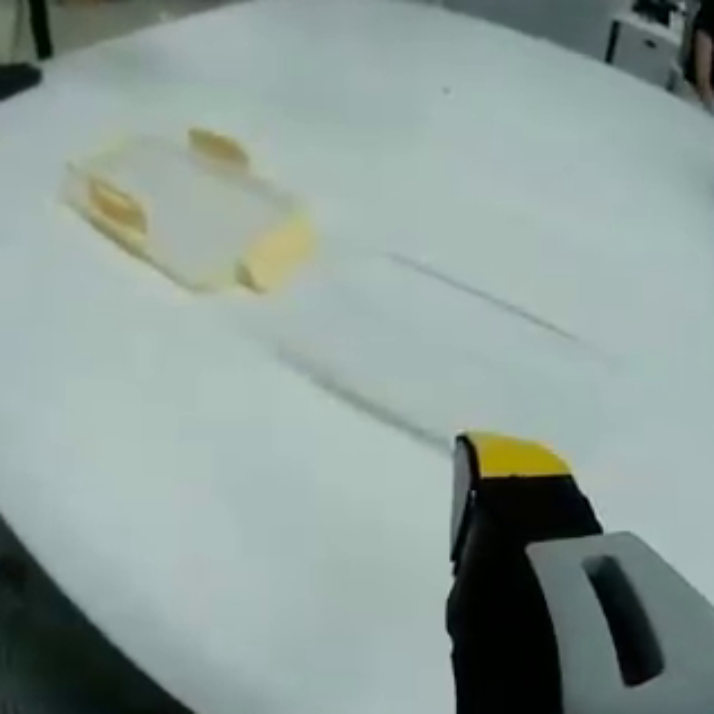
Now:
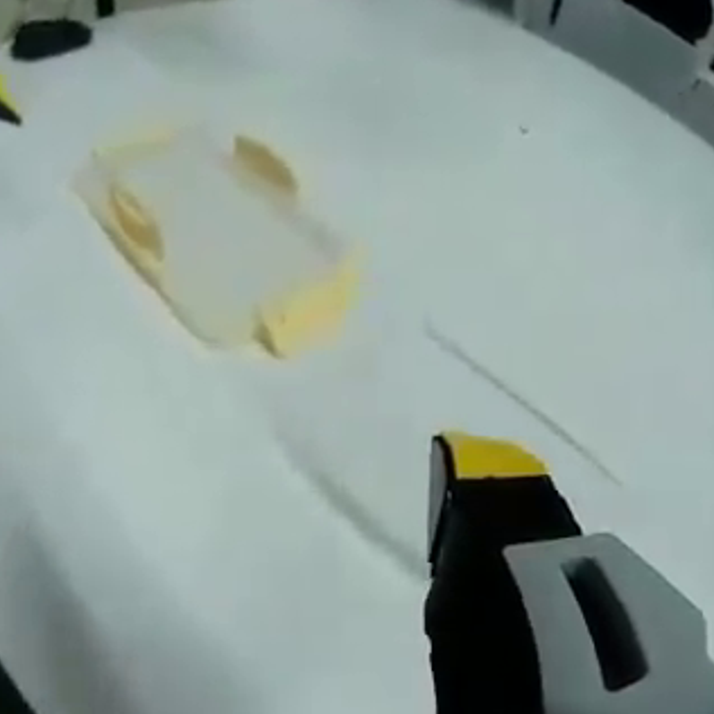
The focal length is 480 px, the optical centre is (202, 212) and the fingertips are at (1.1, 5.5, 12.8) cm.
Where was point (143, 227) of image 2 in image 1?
[126, 209]
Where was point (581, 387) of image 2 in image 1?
[543, 283]
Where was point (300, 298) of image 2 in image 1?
[268, 245]
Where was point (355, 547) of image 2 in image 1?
[355, 424]
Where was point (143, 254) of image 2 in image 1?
[128, 231]
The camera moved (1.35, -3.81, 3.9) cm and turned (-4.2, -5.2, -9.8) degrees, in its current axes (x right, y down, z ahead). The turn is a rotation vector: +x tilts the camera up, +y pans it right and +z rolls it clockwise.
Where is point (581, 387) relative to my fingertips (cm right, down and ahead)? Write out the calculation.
Same point in image 1: (543, 283)
Lens distortion: too large to triangulate
Estimated depth ≈ 20.0 cm
Right of the camera ≈ 22.1 cm
Down from the camera ≈ 10.2 cm
From the fingertips = (right, down, depth) − fingertips = (22.1, 10.2, 20.0) − (1.1, 5.5, 12.8) = (21.0, 4.7, 7.2) cm
Between the fingers? no
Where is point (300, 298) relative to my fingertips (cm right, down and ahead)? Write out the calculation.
Same point in image 1: (268, 245)
Lens distortion: small
With the camera's turn undone = (268, 245) rotated by (4.2, 5.2, 9.8) degrees = (309, 225)
Disparity in y = 225 − 298 = -73 px
Pixels from centre = 225 − 212 = 13 px
Depth = (focal length × move down − pixels from centre × move ahead) ÷ disparity = (480 × (-3.81) − 13 × 3.9) ÷ (-73) = (-1828.8 − 50.7) ÷ (-73) = -1879.5 ÷ (-73) = 25.7 cm
Right of the camera ≈ 5.4 cm
Down from the camera ≈ 4.8 cm
From the fingertips = (right, down, depth) − fingertips = (5.4, 4.8, 25.7) − (1.1, 5.5, 12.8) = (4.3, -0.7, 12.9) cm
Between the fingers? no
